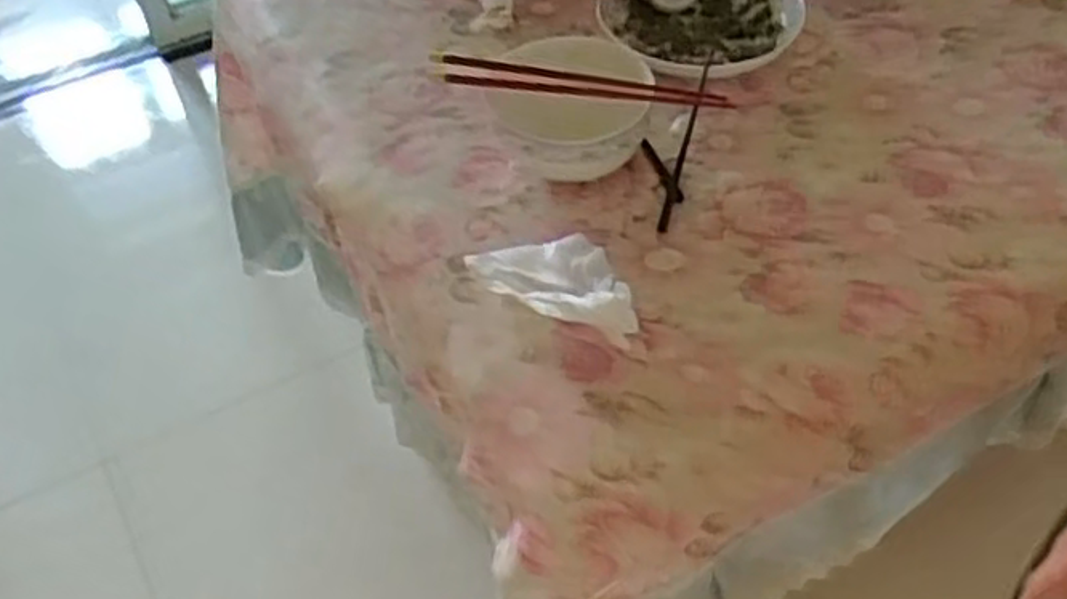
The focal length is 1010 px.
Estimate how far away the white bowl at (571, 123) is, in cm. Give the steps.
Endpoints: (490, 109), (649, 109)
True span ≈ 12.8 cm
Apparent span = 649 - 490 = 159 px
Depth = focal length · true span / apparent span = 1010 · 12.8 / 159 = 81.3 cm
